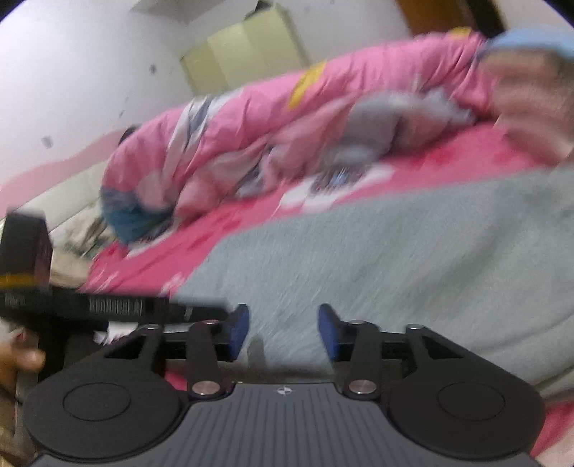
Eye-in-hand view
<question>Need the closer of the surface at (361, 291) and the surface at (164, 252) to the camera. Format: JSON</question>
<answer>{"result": "surface at (361, 291)"}</answer>
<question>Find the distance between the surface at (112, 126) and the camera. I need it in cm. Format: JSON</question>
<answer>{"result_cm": 137.8}</answer>
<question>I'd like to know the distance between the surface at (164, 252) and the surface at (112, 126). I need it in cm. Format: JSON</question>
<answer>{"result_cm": 143.8}</answer>
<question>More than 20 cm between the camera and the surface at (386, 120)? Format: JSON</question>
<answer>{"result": true}</answer>
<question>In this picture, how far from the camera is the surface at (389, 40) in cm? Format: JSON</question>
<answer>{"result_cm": 177.1}</answer>
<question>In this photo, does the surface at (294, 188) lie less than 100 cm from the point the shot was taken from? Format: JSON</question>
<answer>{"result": true}</answer>
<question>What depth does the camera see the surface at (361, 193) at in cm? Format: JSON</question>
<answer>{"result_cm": 42.4}</answer>
